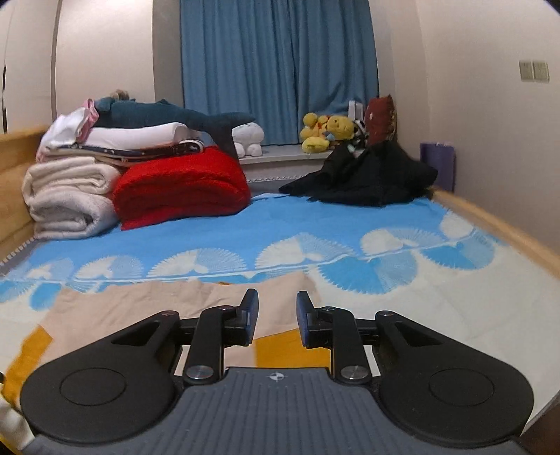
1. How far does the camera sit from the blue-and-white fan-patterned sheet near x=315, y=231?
It's about 33.3 in away.
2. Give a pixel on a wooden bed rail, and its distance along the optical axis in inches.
x=497, y=228, 25.8 in
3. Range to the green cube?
I can't find the green cube in this picture.
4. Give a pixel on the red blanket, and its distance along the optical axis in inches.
x=182, y=186, 38.0 in
